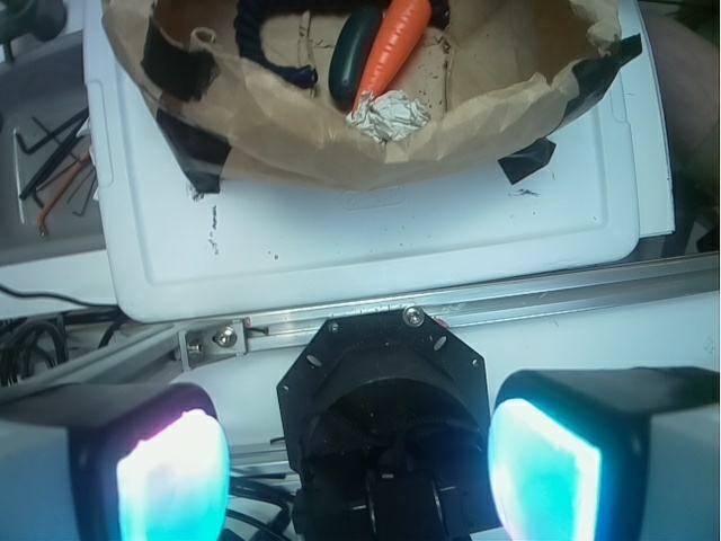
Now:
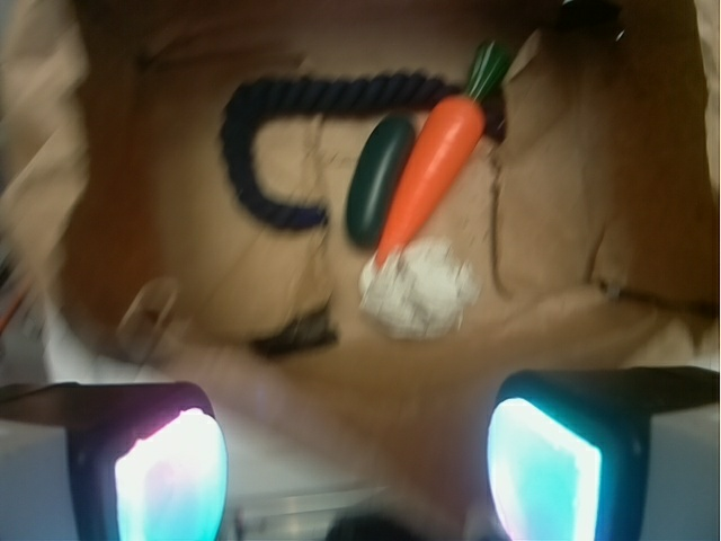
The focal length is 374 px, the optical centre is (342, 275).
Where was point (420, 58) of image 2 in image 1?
out of view
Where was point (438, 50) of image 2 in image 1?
out of view
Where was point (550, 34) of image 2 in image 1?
out of view
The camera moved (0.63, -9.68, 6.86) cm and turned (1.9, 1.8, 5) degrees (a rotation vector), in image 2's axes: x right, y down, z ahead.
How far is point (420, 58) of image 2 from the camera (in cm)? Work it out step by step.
Same point in image 1: out of view, so can't triangulate
Depth by eye ≈ 21.5 cm
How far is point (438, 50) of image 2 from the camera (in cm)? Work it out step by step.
Same point in image 1: out of view, so can't triangulate
Depth by eye ≈ 21.4 cm
